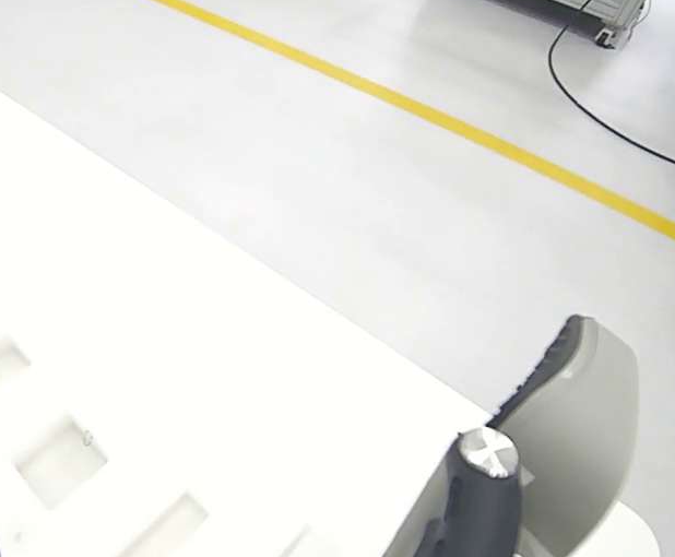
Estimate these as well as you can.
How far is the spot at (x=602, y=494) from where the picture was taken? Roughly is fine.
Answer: 0.1 m
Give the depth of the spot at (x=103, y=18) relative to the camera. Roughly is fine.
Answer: 1.9 m
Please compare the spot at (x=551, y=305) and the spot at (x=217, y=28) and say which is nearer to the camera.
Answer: The spot at (x=551, y=305)
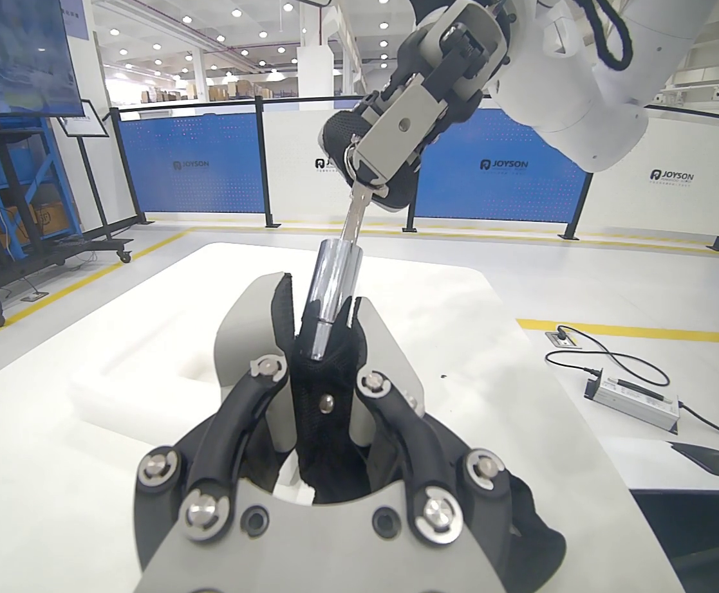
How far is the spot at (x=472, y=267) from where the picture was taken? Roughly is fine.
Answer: 2.3 m
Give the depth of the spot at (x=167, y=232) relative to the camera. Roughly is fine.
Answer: 3.0 m
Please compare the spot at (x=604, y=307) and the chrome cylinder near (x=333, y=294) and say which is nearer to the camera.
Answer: The chrome cylinder near (x=333, y=294)
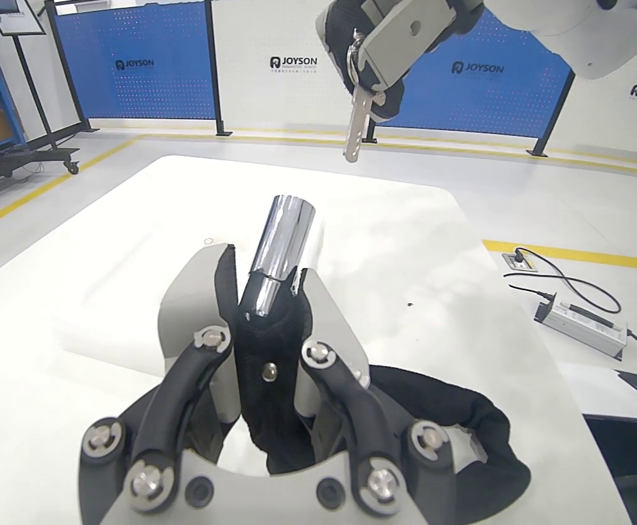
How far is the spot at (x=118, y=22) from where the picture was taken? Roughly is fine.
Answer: 2.4 m
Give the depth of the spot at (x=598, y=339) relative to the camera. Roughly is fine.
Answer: 1.1 m
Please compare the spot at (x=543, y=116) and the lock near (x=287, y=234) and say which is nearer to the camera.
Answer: The lock near (x=287, y=234)
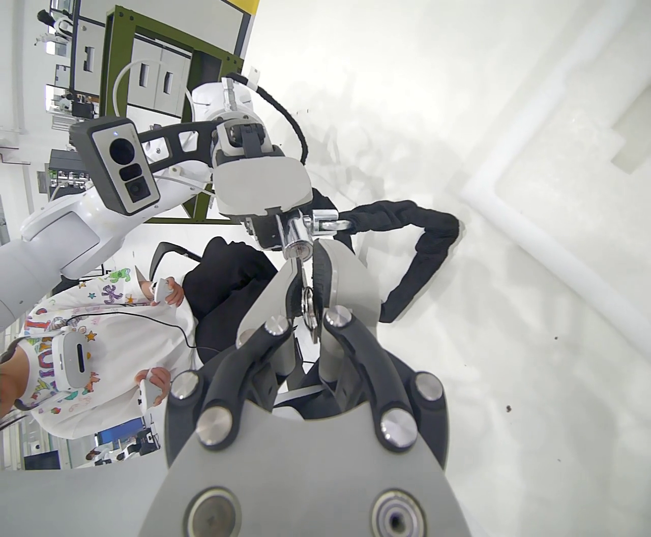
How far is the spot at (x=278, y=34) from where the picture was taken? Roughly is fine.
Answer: 0.4 m
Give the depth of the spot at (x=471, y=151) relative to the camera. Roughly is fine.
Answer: 0.2 m
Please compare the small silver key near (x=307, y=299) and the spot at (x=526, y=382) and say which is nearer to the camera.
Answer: The small silver key near (x=307, y=299)
